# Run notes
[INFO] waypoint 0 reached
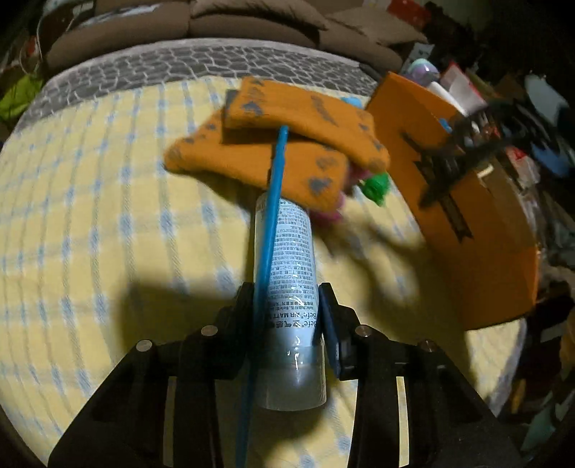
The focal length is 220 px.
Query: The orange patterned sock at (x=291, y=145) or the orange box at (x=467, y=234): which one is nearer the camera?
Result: the orange patterned sock
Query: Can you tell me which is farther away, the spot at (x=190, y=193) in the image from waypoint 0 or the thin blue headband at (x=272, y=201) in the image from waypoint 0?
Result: the spot at (x=190, y=193) in the image from waypoint 0
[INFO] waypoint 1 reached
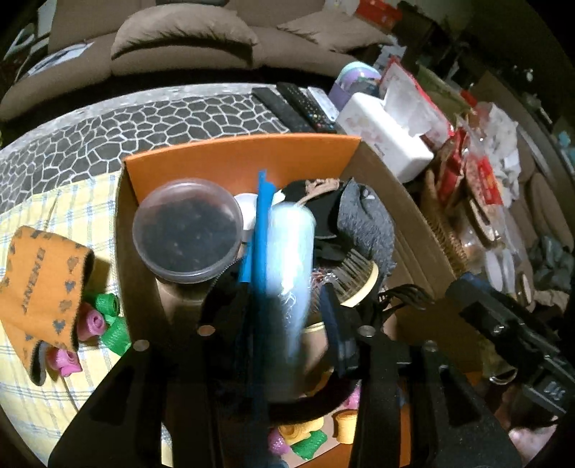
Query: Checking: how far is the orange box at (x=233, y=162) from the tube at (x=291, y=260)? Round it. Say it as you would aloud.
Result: ten centimetres
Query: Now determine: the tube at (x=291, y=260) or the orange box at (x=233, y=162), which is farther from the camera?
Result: the orange box
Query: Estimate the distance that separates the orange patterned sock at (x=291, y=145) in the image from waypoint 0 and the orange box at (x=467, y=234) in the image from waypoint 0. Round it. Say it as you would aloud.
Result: eighteen centimetres
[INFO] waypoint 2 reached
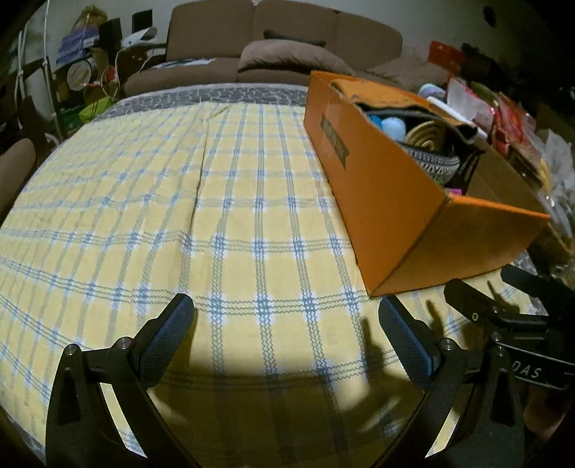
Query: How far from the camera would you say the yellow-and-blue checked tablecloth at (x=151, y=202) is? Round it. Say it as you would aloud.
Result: seventeen centimetres
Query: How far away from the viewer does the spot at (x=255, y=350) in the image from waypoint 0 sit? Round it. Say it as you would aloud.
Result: nine centimetres
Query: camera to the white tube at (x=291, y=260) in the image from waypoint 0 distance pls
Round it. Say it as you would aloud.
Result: ten centimetres
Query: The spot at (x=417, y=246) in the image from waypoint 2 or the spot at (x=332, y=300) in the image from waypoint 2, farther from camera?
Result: the spot at (x=332, y=300) in the image from waypoint 2
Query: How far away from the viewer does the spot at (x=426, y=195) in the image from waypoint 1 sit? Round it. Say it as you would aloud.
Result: twenty-seven centimetres
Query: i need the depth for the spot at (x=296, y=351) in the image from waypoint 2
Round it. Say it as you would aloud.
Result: twelve centimetres
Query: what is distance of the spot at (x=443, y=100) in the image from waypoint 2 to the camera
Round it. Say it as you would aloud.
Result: forty-one centimetres
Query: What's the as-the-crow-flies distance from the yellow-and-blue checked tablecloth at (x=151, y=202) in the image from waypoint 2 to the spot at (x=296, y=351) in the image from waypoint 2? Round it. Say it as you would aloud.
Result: seventeen centimetres
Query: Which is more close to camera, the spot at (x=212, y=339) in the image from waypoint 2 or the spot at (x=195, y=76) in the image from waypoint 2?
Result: the spot at (x=212, y=339) in the image from waypoint 2
